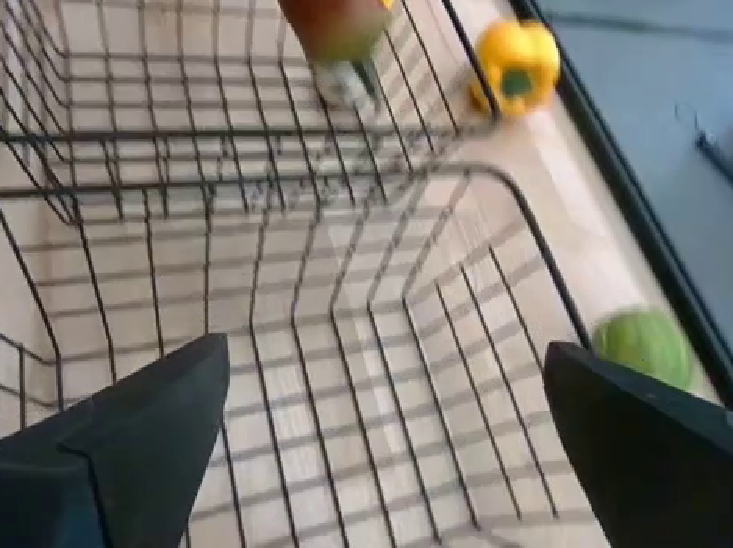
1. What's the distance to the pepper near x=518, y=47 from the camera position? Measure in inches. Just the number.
17.7
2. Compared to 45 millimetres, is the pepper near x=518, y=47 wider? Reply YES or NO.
YES
